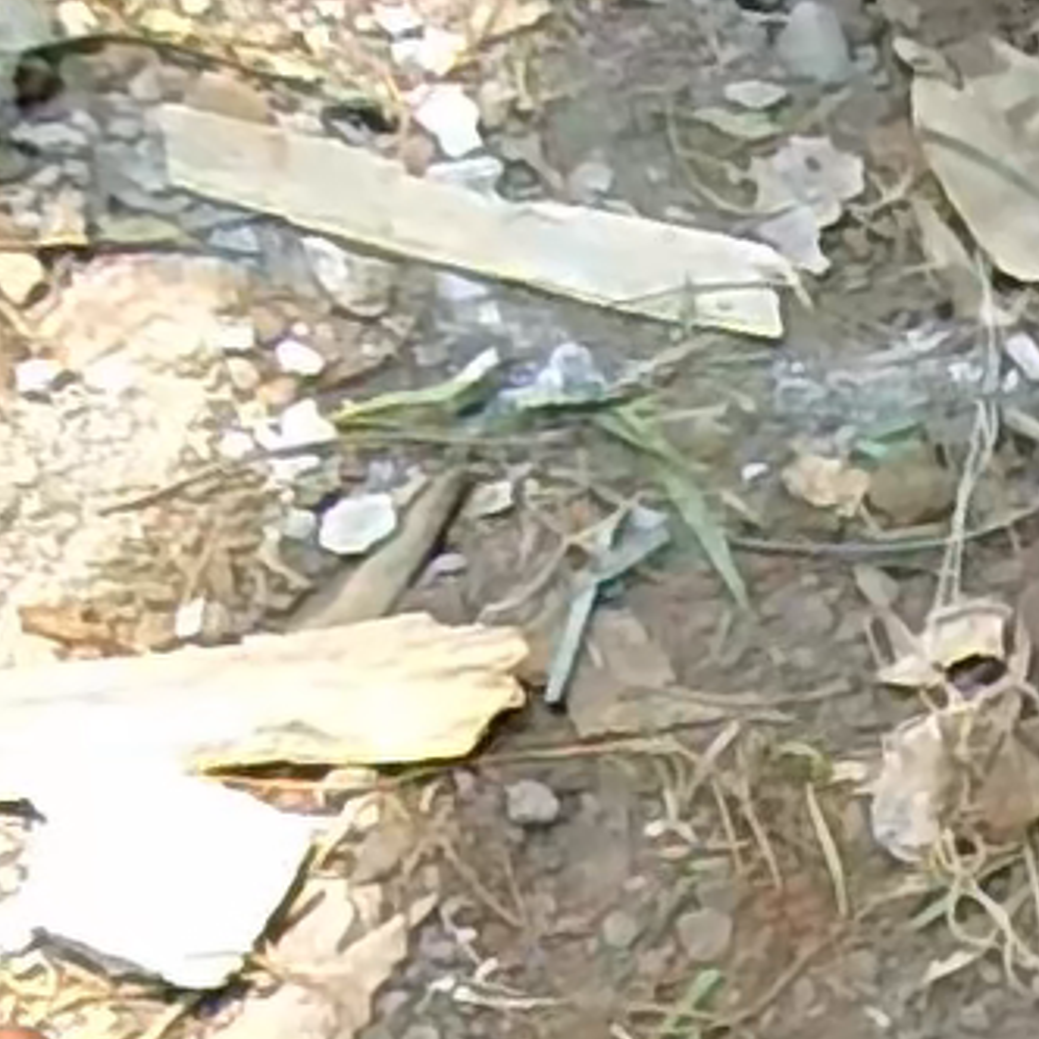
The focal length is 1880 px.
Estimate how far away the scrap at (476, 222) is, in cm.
63.9
